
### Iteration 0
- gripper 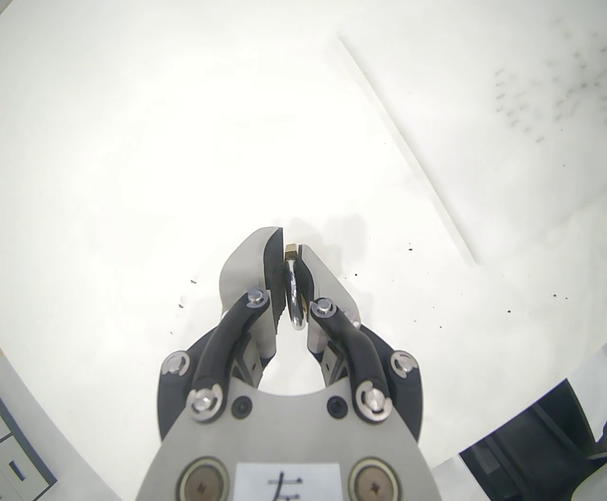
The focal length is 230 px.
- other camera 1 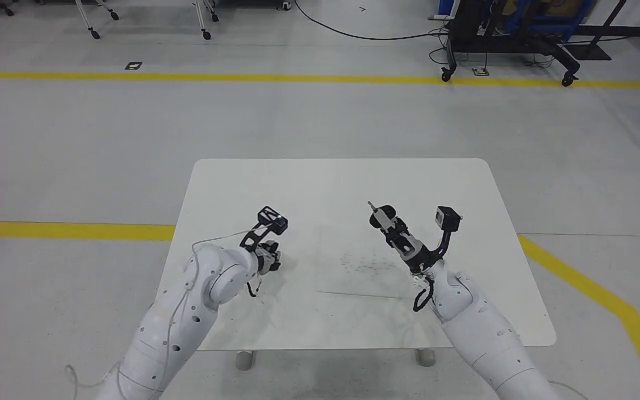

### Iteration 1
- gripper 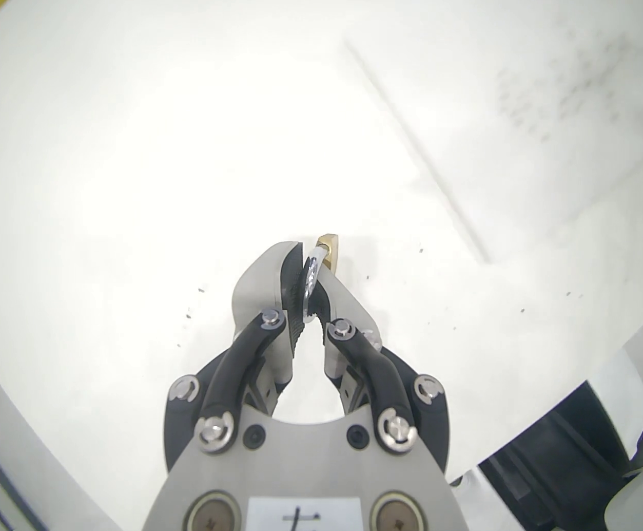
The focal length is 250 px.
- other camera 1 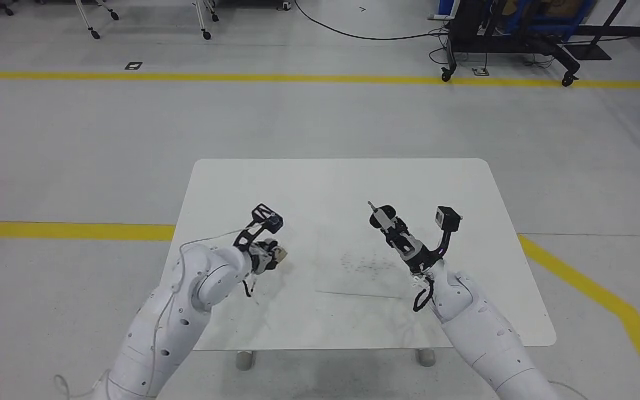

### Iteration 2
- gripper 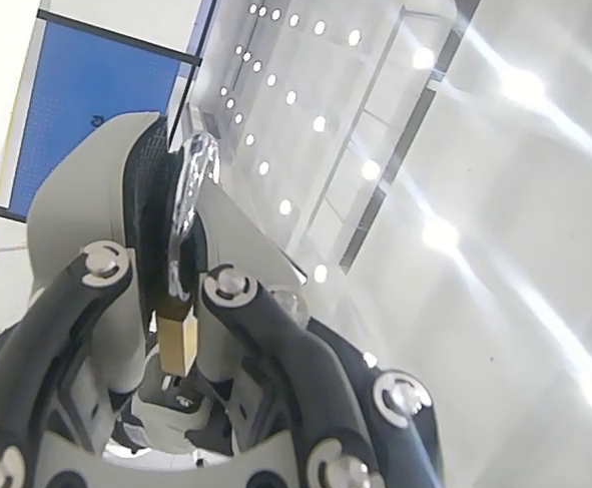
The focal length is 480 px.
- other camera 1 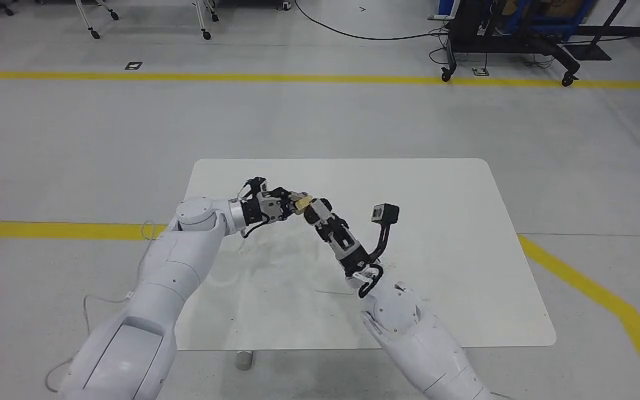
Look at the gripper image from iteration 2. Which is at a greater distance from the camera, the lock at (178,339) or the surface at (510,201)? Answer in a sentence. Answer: Between the lock at (178,339) and the surface at (510,201), the object deeper in the scene is the surface at (510,201).
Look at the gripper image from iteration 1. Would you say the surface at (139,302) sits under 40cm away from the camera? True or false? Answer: True
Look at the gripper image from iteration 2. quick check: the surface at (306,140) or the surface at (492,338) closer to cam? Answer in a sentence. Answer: Between the surface at (306,140) and the surface at (492,338), the one that comes first in depth is the surface at (492,338).
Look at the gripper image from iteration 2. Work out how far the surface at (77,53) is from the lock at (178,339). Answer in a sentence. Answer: The direct distance between the surface at (77,53) and the lock at (178,339) works out to 300.3cm.
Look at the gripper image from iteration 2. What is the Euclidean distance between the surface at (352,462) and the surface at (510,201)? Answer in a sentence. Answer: The distance separating the surface at (352,462) and the surface at (510,201) is roughly 446.5cm.
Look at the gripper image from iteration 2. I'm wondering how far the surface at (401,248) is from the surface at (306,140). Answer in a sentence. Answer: distance from the surface at (306,140) to the surface at (401,248) is roughly 200.6cm
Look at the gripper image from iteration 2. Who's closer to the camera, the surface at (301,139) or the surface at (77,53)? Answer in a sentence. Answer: Of the two, the surface at (301,139) and the surface at (77,53), the one nearest the camera is the surface at (77,53).
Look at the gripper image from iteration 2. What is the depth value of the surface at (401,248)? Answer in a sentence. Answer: The distance from the camera to the surface at (401,248) is 501.5cm.
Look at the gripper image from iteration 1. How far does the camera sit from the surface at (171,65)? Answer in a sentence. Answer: The photo places the surface at (171,65) at a depth of 17.4cm.
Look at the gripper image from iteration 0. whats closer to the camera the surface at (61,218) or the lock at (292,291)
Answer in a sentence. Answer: Comparing the surface at (61,218) and the lock at (292,291), the smaller distance from the camera belongs to the lock at (292,291).
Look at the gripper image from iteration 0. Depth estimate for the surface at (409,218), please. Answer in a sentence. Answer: The depth at the surface at (409,218) is 16.6cm.
